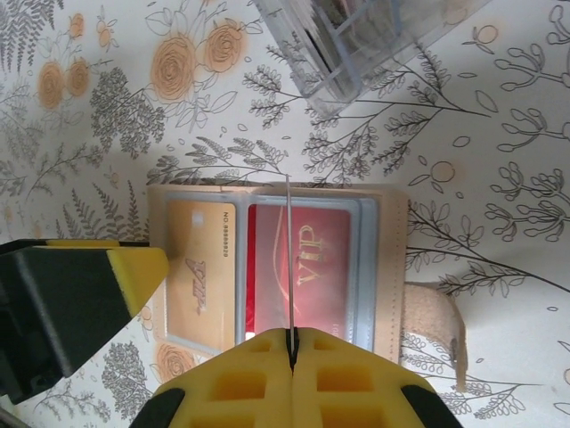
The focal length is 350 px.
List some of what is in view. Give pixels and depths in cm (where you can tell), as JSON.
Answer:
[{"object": "thin edge-on plastic card", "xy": [283, 259], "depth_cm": 17.5}, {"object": "clear acrylic slotted holder", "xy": [356, 40]}]

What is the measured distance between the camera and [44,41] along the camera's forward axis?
293 millimetres

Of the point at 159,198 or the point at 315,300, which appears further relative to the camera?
the point at 159,198

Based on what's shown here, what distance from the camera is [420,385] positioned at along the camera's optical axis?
62 millimetres

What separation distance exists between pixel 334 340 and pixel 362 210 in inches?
3.25

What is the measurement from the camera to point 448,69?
0.464 feet

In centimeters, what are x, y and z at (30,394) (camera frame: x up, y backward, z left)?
(-7.9, -15.1, 11.3)

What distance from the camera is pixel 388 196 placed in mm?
155

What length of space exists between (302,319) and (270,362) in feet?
0.33

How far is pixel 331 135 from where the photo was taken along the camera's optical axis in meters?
0.17

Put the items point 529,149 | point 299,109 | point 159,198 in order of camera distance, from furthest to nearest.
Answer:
point 159,198
point 299,109
point 529,149

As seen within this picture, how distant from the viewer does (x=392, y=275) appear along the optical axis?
153 mm

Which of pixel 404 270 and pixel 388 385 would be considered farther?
pixel 404 270

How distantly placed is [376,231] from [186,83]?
0.482ft

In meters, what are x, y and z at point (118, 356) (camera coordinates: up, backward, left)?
(-0.108, -0.262, 0.128)

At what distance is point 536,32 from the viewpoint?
0.13 meters

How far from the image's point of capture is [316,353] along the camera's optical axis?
7.5cm

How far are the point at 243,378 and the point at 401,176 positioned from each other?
11.3 centimetres
